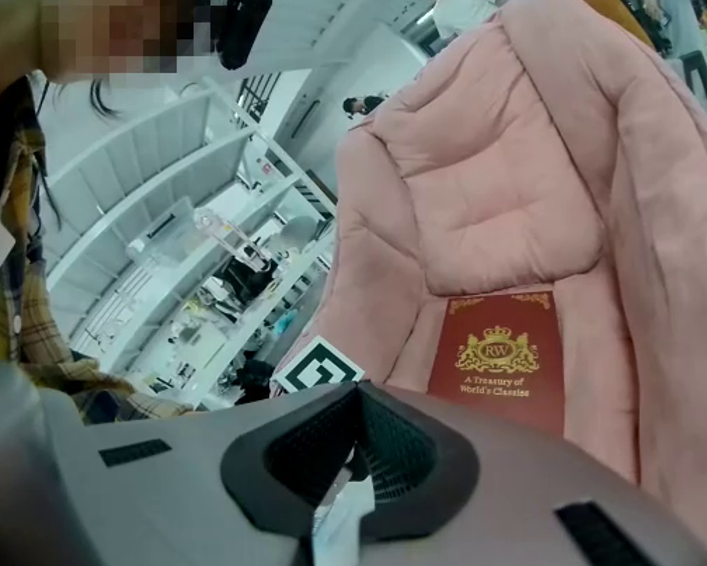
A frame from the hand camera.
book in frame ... true
